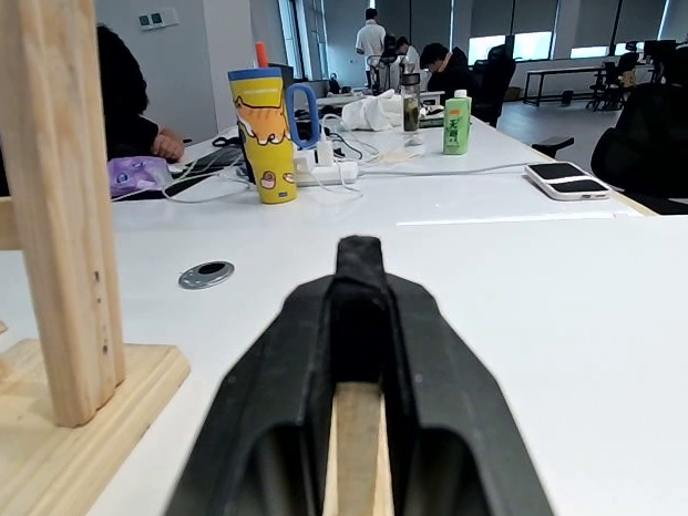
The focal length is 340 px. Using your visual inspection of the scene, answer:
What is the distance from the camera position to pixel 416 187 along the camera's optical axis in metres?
0.617

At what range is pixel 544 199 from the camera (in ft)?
1.636

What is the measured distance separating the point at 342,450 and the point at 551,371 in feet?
0.595

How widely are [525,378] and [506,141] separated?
2.885 ft

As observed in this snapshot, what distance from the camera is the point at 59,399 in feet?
0.561

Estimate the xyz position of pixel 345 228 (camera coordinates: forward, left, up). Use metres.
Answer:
(0.467, -0.002, 0.040)

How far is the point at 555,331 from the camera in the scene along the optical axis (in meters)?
0.243

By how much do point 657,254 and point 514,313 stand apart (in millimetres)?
191

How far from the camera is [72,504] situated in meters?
0.149

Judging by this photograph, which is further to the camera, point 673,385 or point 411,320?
point 673,385

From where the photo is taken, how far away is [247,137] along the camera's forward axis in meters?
0.570

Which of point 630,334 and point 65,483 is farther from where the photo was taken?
point 630,334

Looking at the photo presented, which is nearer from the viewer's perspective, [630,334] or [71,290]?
[71,290]

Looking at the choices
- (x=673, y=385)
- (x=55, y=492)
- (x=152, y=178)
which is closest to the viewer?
(x=55, y=492)

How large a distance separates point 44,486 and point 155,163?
74.0 centimetres

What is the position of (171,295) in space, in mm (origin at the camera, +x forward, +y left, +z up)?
(339, 174, -38)

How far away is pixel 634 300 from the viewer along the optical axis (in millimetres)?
267

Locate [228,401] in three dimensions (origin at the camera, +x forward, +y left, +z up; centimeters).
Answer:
(5.8, 2.0, -2.5)

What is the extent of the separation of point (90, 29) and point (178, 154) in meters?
1.102

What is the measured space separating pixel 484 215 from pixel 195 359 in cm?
39.7

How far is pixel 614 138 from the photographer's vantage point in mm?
1395

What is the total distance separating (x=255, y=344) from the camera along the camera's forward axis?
0.228ft

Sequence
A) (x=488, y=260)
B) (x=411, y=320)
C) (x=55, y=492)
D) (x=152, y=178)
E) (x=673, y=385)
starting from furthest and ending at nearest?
(x=152, y=178) → (x=488, y=260) → (x=673, y=385) → (x=55, y=492) → (x=411, y=320)
